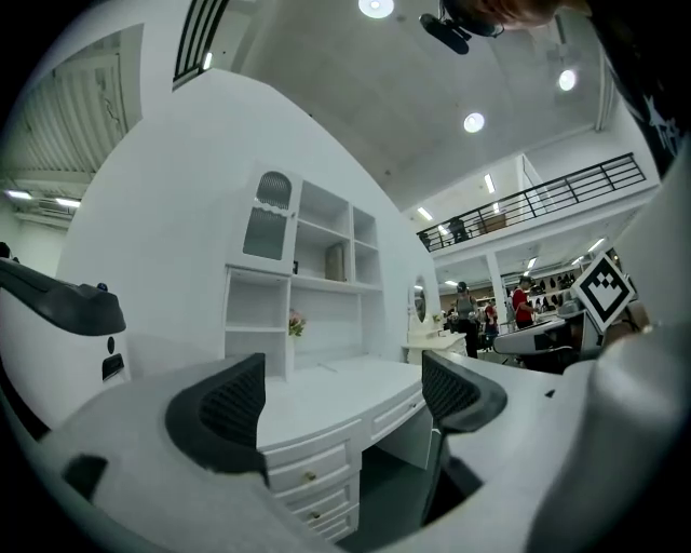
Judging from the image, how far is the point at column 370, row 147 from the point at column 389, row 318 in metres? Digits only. 5.27
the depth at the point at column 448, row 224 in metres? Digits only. 4.68
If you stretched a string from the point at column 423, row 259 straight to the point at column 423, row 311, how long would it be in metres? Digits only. 0.84
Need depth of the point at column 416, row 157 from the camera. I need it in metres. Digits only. 4.51
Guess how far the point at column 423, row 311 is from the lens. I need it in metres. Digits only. 2.07
